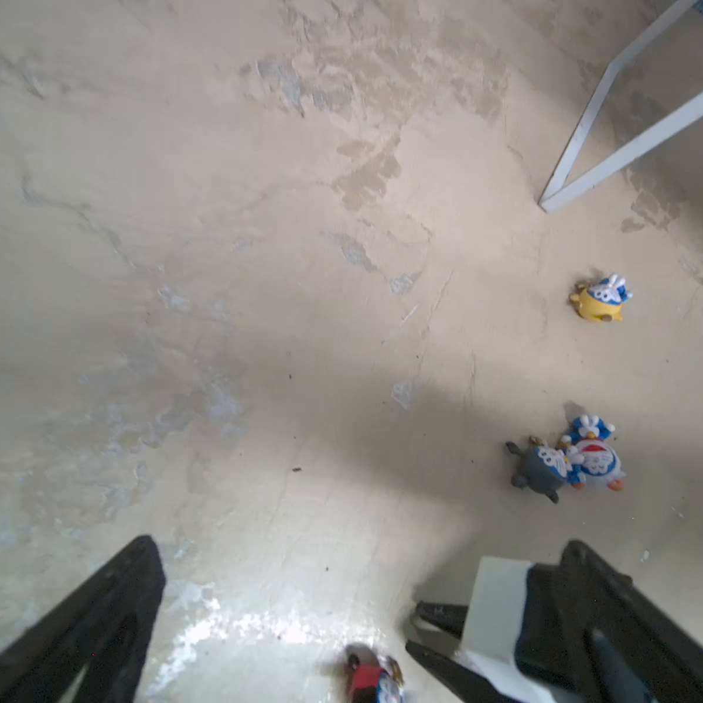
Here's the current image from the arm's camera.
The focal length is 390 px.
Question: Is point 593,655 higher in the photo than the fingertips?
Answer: No

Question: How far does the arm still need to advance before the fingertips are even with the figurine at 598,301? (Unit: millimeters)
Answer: Roughly 217 millimeters

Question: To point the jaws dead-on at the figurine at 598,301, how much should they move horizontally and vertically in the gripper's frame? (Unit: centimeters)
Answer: 18.0 centimeters to the right and 2.2 centimeters down

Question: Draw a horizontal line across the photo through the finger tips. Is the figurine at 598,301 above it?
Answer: Yes

